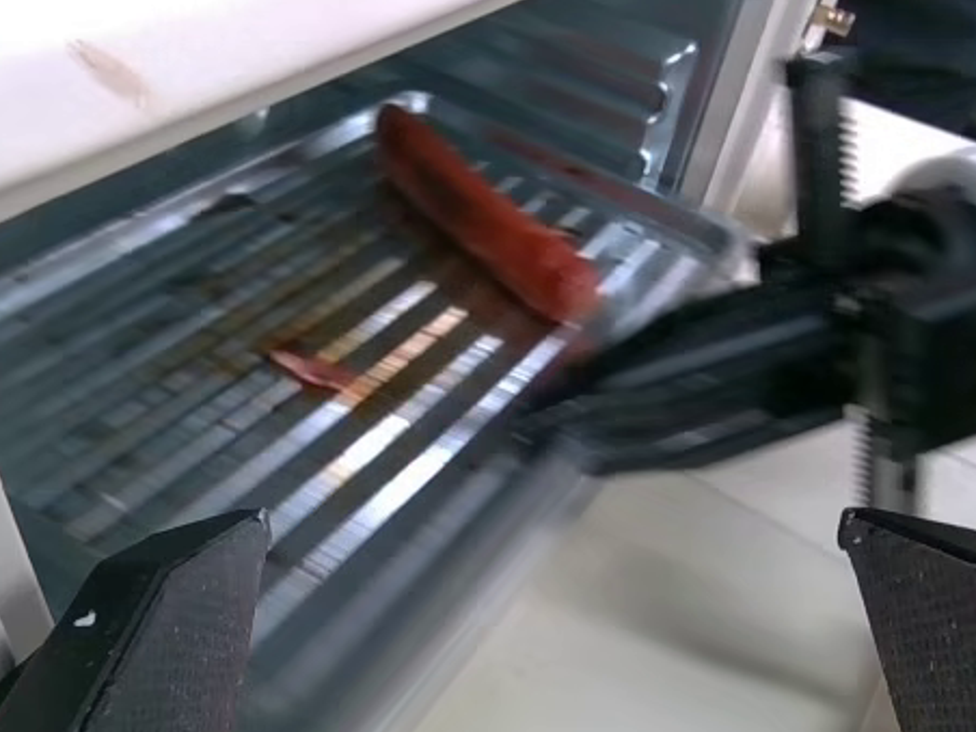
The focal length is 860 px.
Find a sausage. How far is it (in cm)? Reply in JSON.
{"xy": [523, 253], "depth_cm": 23.7}
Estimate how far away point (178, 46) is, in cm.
7.5
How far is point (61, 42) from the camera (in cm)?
6.7
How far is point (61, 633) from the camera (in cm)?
7.1
